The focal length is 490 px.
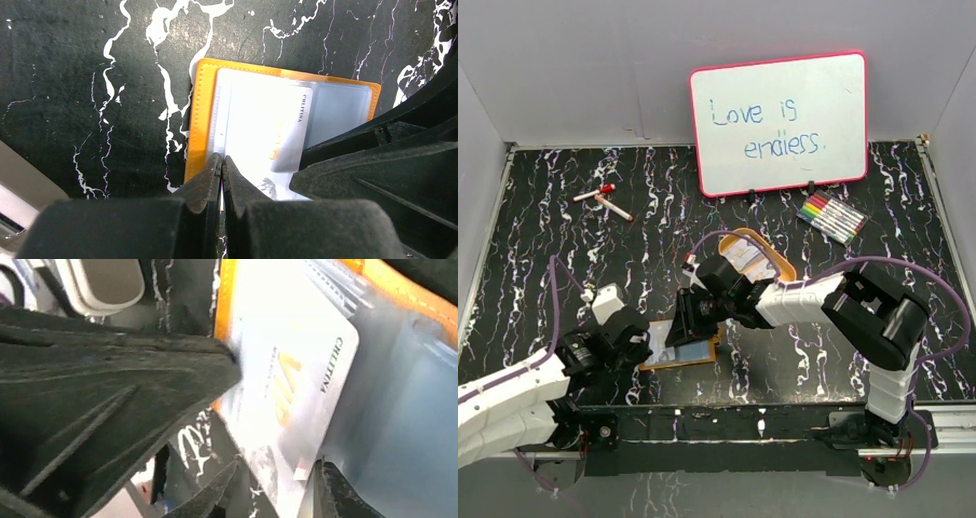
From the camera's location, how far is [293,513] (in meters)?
0.161

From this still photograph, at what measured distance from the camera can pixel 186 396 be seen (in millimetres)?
175

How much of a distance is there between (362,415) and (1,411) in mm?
108

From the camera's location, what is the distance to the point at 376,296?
0.119 meters

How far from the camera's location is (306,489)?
0.496 feet

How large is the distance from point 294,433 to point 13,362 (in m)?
0.083

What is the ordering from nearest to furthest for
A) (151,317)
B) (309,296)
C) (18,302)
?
(309,296) → (151,317) → (18,302)

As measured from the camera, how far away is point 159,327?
0.829ft

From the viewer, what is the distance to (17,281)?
0.405m

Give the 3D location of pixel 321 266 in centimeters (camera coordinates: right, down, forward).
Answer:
(2.5, -3.3, 13.0)

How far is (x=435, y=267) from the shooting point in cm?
11.0

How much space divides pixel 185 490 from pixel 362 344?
212 millimetres

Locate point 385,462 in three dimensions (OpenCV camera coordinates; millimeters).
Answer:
(42, 20, 124)

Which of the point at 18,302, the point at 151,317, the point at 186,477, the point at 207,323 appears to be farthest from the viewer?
the point at 18,302

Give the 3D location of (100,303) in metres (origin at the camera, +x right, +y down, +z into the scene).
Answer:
(-0.058, -0.039, 0.238)

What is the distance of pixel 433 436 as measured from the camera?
11.0cm

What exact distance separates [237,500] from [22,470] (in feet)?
0.252

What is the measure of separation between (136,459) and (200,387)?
3.4 cm

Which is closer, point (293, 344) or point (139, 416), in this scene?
point (293, 344)

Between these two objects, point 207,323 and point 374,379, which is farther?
point 207,323

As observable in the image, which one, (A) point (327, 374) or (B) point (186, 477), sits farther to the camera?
(B) point (186, 477)

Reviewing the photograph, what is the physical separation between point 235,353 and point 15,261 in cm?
36.8

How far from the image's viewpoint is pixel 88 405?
0.542ft
